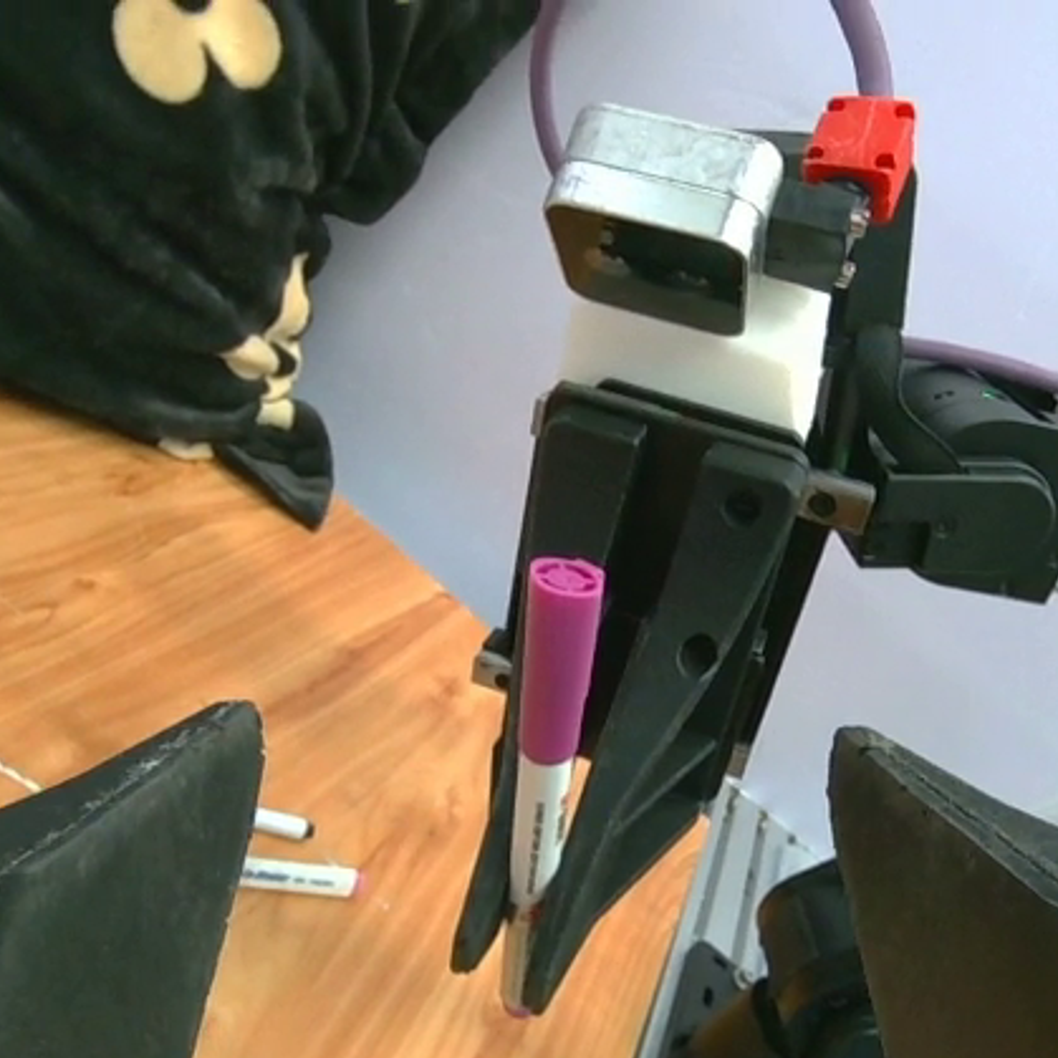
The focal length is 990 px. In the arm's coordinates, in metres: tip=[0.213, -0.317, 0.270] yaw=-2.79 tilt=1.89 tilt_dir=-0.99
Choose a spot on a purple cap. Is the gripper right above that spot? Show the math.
Purple cap: at (561, 587)
Spot straight below the gripper: below the image
Offset right in the image ≈ -0.006 m
Offset up in the image ≈ 0.022 m
Image right, in the arm's axes = (cos(yaw), sin(yaw)) = (cos(-2.79), sin(-2.79)) = (-0.939, -0.344)
Image up, in the arm's axes = (-sin(yaw), cos(yaw)) = (0.344, -0.939)
Move = offset right × image right + offset up × image up = -0.006 × (-0.939, -0.344) + 0.022 × (0.344, -0.939) = (0.013, -0.019) m
New position = tip + move = (0.213, -0.317) + (0.013, -0.019) = (0.226, -0.336) m
Distance to move = √(0.013² + (-0.019)²) = 0.023 m
Lined up (within 0.02 m)? 0.023 ≥ 0.02, so no
